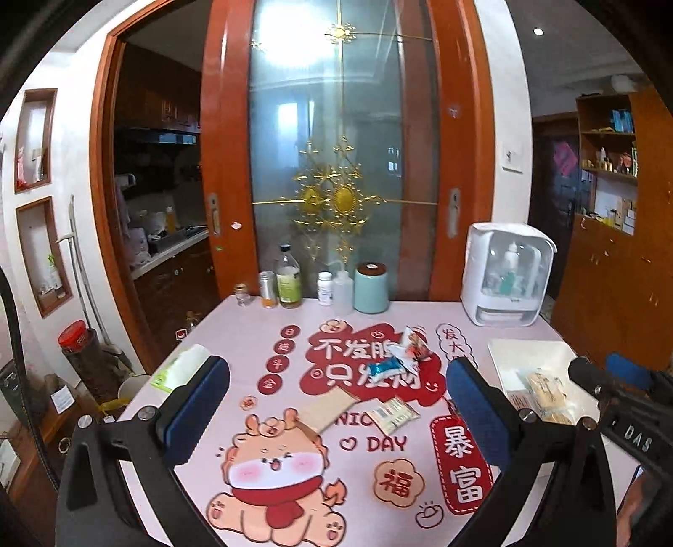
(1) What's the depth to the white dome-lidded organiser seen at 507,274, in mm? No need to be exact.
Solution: Around 631 mm.
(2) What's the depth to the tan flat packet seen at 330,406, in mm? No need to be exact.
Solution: Around 460 mm.
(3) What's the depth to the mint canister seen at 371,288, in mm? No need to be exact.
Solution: Around 745 mm.
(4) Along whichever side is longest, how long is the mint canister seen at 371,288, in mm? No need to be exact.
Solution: Around 158 mm.
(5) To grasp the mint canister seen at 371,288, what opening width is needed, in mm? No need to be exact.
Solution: Around 102 mm.
